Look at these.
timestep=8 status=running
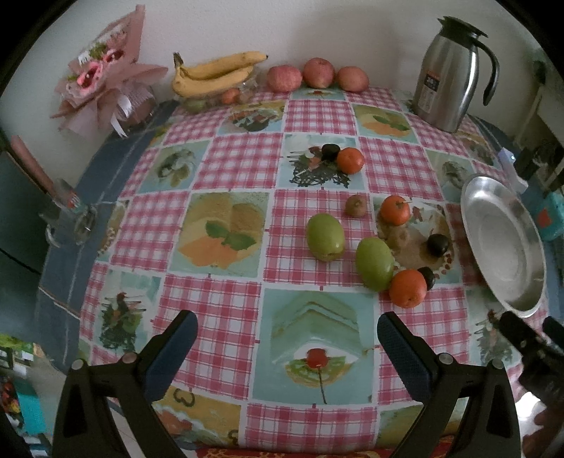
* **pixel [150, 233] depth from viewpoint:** 10 inches.
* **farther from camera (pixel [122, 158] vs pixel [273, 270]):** Pixel [122, 158].
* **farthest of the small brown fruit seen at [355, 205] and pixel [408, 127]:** Pixel [408, 127].
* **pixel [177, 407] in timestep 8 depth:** 6 inches.
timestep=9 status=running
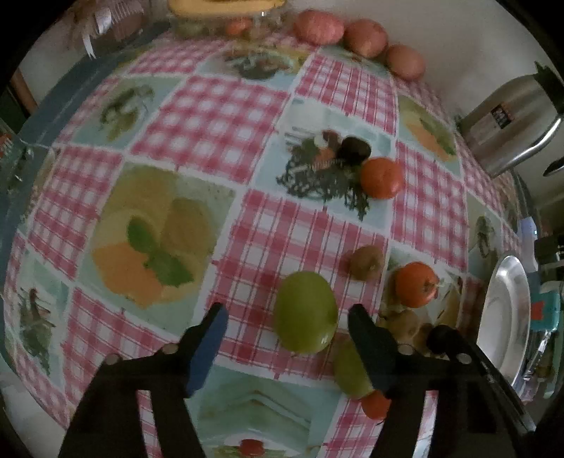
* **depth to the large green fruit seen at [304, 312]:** 4 inches.
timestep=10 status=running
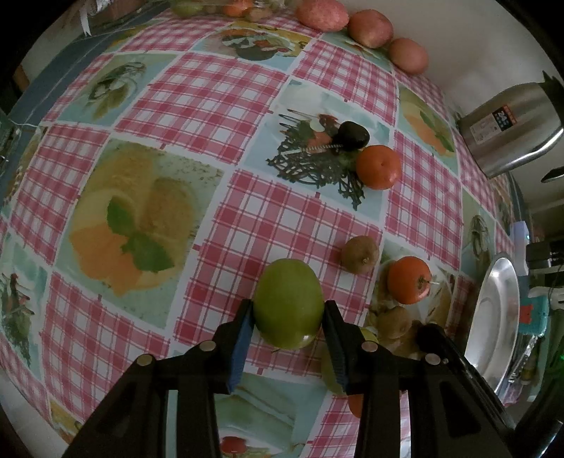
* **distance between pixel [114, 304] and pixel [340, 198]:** 7 inches.
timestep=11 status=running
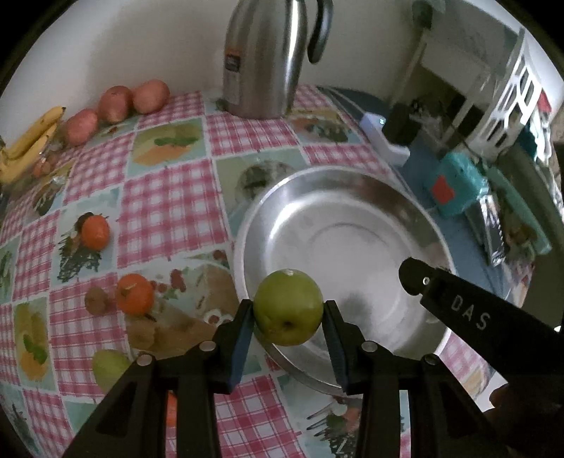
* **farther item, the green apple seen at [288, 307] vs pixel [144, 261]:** Pixel [144, 261].
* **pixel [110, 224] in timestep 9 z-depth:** 5 inches.
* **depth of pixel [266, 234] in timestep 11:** 8 inches.
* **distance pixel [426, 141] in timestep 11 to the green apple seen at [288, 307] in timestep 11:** 21 inches.
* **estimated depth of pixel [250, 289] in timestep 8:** 9 inches.
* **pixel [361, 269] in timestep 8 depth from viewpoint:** 8 inches.
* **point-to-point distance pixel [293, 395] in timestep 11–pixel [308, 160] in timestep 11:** 11 inches.
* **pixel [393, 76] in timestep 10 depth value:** 8 inches.
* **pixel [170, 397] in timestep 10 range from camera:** 4 inches.
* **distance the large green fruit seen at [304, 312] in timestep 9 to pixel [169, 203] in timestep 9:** 5 inches.
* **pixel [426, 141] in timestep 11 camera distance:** 16 inches.
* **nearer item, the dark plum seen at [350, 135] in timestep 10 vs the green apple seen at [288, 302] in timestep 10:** The green apple.
